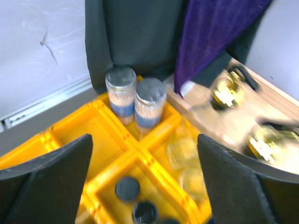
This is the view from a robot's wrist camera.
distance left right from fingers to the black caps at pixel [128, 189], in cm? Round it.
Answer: Left by 3 cm.
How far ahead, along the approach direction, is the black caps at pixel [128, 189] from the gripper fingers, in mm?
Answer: 14 mm.
